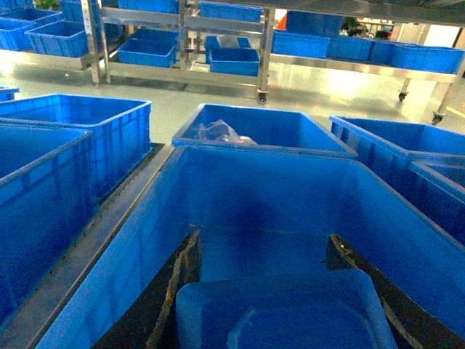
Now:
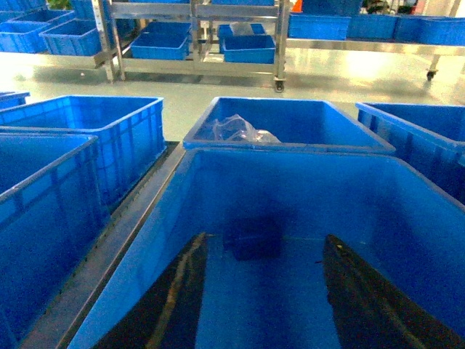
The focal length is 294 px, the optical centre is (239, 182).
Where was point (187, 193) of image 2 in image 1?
[176, 182]
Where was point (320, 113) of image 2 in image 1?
[297, 123]
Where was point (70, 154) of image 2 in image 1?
[70, 144]
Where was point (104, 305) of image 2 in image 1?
[115, 251]
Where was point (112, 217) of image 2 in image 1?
[101, 208]
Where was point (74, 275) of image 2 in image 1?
[64, 258]
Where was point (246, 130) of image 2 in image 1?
[229, 135]
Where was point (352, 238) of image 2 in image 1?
[319, 231]
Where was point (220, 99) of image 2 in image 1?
[206, 105]
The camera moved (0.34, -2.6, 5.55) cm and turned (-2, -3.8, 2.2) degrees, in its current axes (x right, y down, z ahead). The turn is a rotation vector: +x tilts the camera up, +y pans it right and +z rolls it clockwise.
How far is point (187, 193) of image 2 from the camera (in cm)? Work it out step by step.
Match in image 1: (176, 182)
Lens distortion: small
Corrected for the turn = (176, 182) rotated by (2, 3.8, -2.2) degrees = (196, 174)
Disparity in y = 174 - 193 = -19 px
Pixels from centre = 174 - 182 = -8 px
Depth = (focal length * move down - pixels from centre * move ahead) / disparity = (294 * (-2.6) - (-8) * 5.55) / (-19) = (-764.4 - (-44.4)) / (-19) = -720 / (-19) = 37.9 cm
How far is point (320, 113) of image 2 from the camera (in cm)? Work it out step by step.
Match in image 1: (297, 123)
Lens distortion: small
Corrected for the turn = (297, 123) rotated by (2, 3.8, -2.2) degrees = (316, 109)
Disparity in x = 316 - 320 = -4 px, too small to triangulate
Depth by eye: about 88.3 cm
